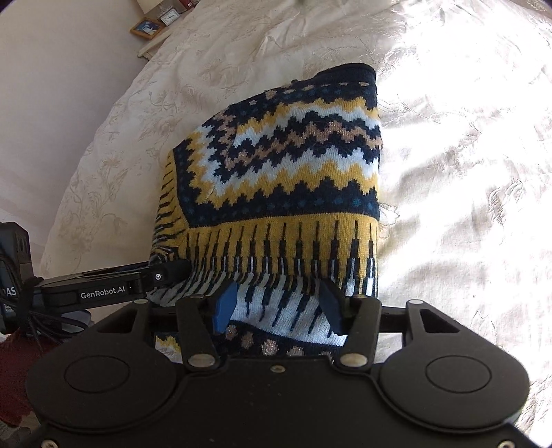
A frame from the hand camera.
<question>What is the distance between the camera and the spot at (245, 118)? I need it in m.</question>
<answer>about 0.239 meters</answer>
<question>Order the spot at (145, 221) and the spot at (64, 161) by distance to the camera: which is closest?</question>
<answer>the spot at (145, 221)</answer>
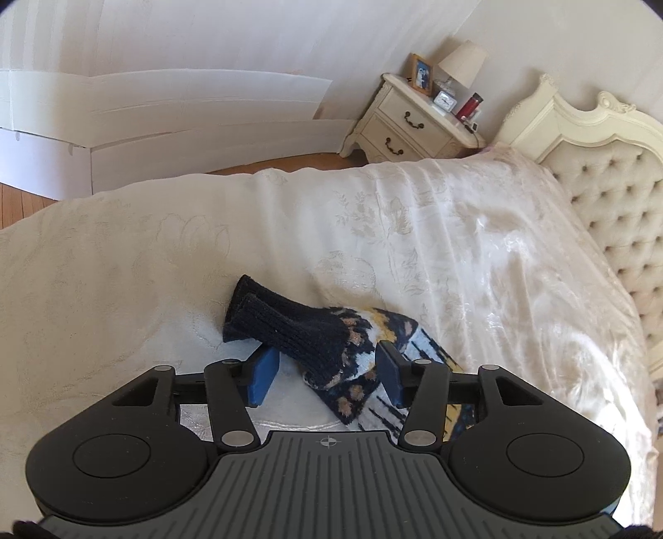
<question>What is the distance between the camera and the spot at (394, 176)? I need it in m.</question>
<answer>about 0.363 meters</answer>
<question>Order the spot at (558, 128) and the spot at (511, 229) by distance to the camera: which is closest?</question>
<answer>the spot at (511, 229)</answer>
